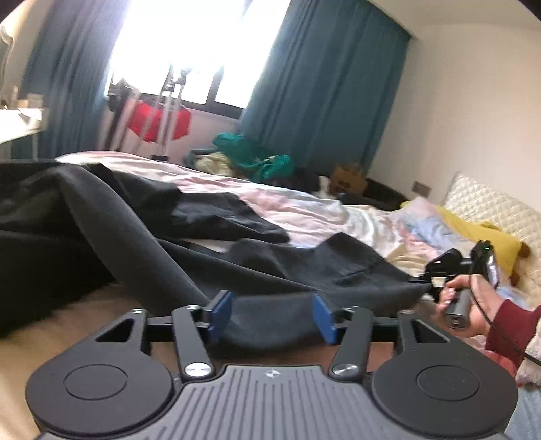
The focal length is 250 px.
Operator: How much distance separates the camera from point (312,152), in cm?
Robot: 200.8 centimeters
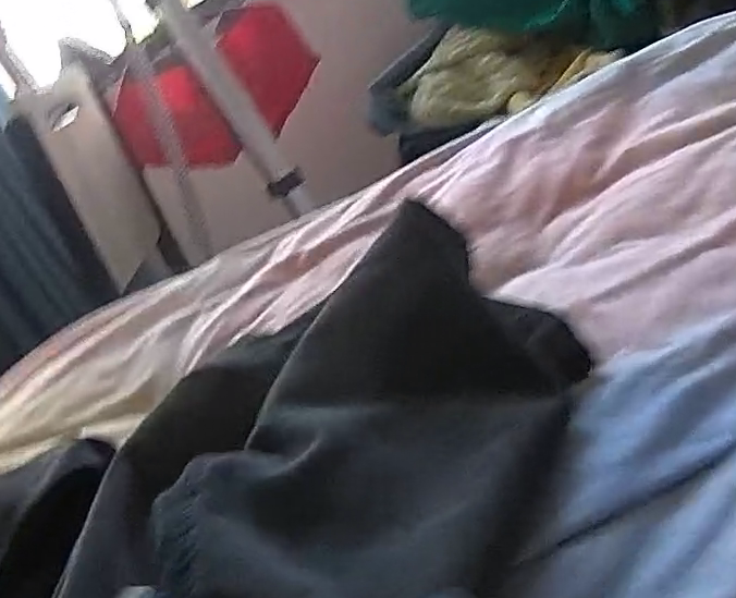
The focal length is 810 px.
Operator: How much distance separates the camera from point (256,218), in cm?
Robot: 160.1 centimeters
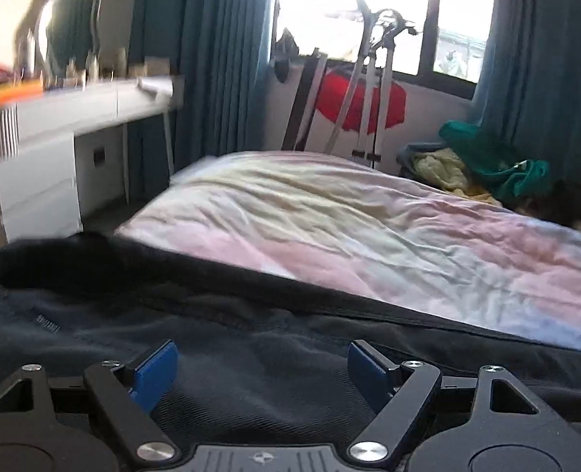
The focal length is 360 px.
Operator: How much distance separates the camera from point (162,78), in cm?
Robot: 173.6 centimeters
